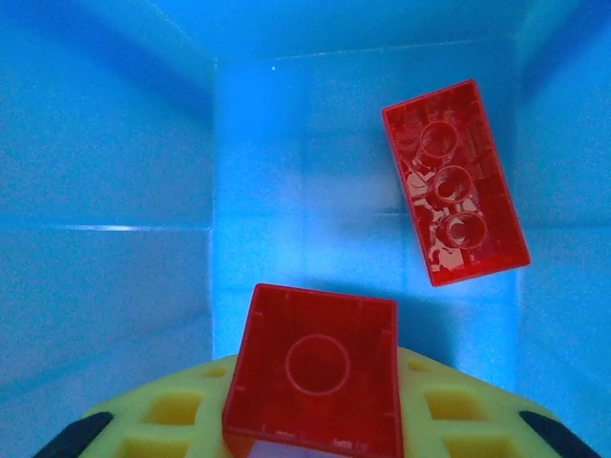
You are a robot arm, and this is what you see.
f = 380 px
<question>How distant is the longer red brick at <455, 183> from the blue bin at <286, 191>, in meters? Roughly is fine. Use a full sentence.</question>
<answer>Measured in 3D, the distance from the blue bin at <286, 191> to the longer red brick at <455, 183> is 0.07 m.</answer>
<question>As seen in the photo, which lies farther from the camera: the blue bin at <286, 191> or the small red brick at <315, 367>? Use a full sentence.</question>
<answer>As for the blue bin at <286, 191> and the small red brick at <315, 367>, the farther away is the blue bin.</answer>
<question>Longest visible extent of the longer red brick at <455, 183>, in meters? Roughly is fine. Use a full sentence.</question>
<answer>The length of the longer red brick at <455, 183> is about 0.06 m.</answer>
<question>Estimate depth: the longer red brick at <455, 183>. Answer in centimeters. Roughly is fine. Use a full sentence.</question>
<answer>Seen from the camera, the longer red brick at <455, 183> lies at a depth of 13 cm.</answer>
